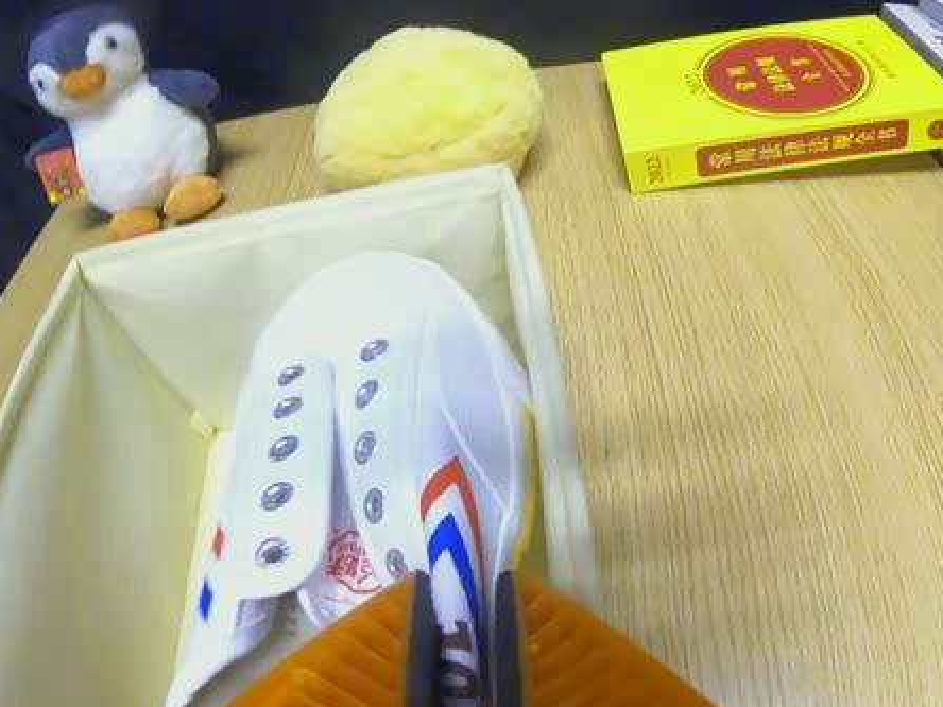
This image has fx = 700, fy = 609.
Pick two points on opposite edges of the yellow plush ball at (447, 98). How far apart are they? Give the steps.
Real size ≈ 15.7 cm
Opposite edges: (315, 116), (538, 87)
Size in the image = √((538 − 315)² + (116 − 87)²) = 225 px
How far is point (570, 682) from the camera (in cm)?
9.7
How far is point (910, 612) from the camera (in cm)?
23.1
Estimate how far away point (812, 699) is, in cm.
21.5
